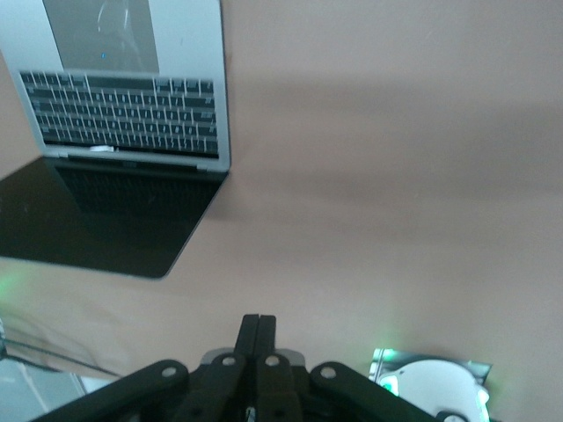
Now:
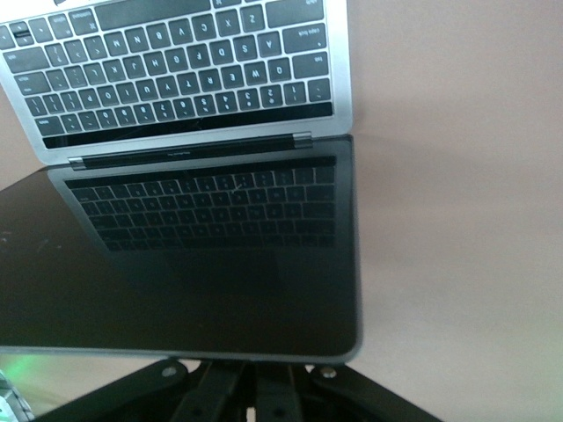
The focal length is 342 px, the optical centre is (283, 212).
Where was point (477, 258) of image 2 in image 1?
[302, 253]
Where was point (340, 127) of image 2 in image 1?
[223, 167]
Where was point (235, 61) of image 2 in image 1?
[166, 122]
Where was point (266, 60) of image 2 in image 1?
[183, 125]
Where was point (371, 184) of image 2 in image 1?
[241, 201]
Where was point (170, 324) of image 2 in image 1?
[101, 256]
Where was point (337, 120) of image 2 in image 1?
[221, 163]
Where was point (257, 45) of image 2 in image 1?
[178, 116]
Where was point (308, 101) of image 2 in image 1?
[205, 151]
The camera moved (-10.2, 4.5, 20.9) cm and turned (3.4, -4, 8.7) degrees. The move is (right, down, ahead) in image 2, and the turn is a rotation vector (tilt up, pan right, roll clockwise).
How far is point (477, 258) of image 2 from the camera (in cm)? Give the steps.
Same point in image 1: (302, 253)
Lens distortion: small
With the camera's turn undone = (302, 253) rotated by (-3.4, 4, -8.7) degrees = (334, 269)
Shift in x = 334 - 477 = -143 px
Pixels from centre = 334 - 283 = 51 px
Depth = (focal length * move right - pixels from centre * move ahead) / shift = (342 * (-10.2) - 51 * 20.9) / (-143) = (-3488.4 - 1065.9) / (-143) = -4554.3 / (-143) = 31.8 cm
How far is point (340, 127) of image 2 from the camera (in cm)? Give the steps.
Same point in image 1: (223, 167)
Lens distortion: small
With the camera's turn undone = (223, 167) rotated by (-3.4, 4, -8.7) degrees = (243, 195)
Shift in x = 243 - 340 = -97 px
Pixels from centre = 243 - 283 = -40 px
Depth = (focal length * move right - pixels from centre * move ahead) / shift = (342 * (-10.2) - (-40) * 20.9) / (-97) = (-3488.4 - (-836)) / (-97) = -2652.4 / (-97) = 27.3 cm
